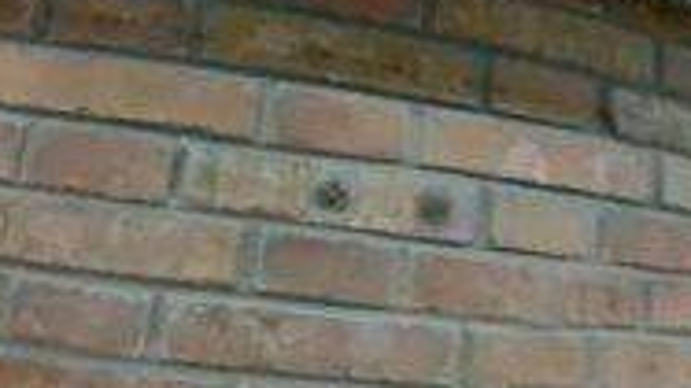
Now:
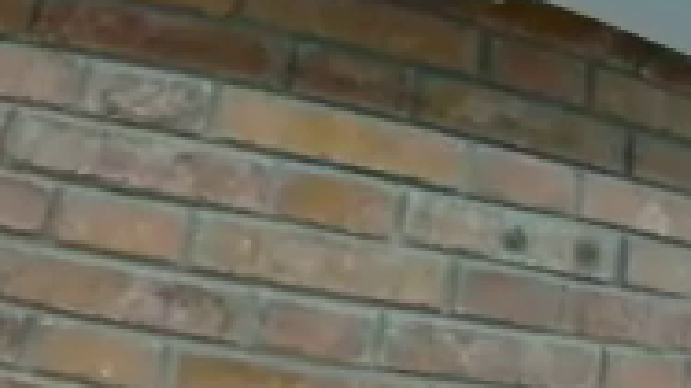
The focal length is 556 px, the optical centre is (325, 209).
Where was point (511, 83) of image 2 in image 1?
[322, 6]
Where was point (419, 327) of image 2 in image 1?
[209, 309]
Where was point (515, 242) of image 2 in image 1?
[332, 199]
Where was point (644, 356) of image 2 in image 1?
[526, 335]
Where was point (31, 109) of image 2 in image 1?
out of view
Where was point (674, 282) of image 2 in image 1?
[562, 241]
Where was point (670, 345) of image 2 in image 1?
[562, 320]
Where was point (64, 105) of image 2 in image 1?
out of view
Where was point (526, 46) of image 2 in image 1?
out of view
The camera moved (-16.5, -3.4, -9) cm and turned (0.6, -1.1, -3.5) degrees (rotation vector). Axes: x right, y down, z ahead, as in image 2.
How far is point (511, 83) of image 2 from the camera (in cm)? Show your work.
Same point in image 1: (322, 6)
Lens distortion: too large to triangulate
Estimated depth ≈ 51.7 cm
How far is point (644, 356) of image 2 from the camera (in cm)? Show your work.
Same point in image 1: (526, 335)
Lens distortion: too large to triangulate
Estimated depth ≈ 52.6 cm
